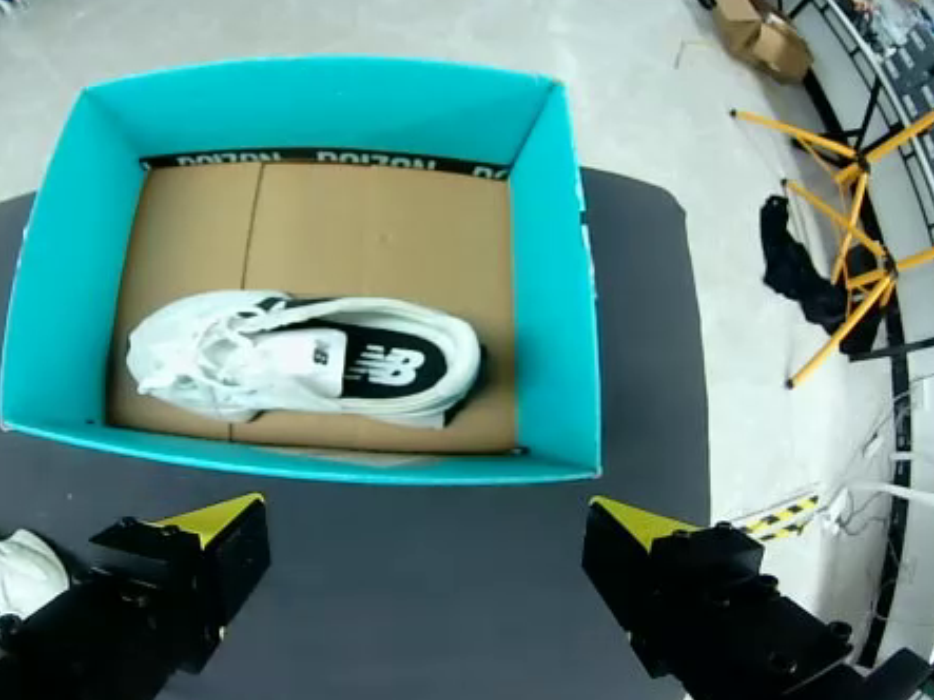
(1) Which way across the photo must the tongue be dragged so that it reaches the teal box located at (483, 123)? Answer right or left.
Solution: right
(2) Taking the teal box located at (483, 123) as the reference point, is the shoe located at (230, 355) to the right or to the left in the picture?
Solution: left
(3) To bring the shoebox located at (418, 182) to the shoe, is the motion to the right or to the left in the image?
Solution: left
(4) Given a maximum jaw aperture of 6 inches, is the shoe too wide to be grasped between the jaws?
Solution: no
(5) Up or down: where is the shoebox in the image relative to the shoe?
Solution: up
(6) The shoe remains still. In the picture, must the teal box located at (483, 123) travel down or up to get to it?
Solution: down
